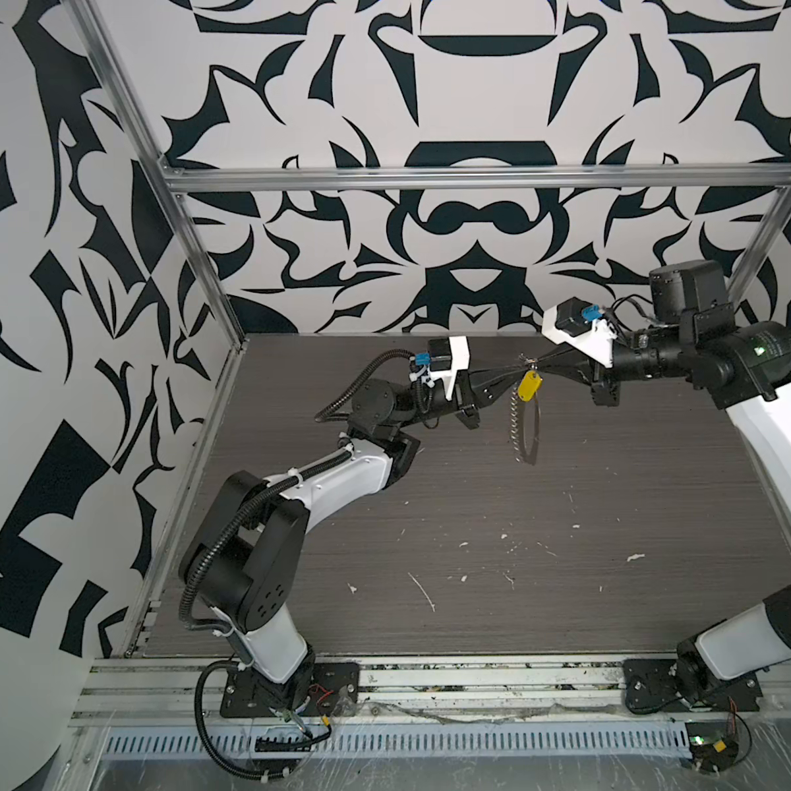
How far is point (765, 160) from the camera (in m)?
0.932
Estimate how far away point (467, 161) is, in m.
0.941
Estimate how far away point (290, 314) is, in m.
1.228
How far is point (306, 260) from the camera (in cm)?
110.6
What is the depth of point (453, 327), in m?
1.259
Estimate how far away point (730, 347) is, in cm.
45.1
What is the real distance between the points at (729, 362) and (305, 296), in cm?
95.6
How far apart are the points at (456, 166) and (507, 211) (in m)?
0.140
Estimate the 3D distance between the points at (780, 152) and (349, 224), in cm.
84.4
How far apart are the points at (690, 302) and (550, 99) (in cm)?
55.1
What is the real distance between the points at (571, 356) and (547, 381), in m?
0.055
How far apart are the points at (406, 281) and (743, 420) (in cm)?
82.4
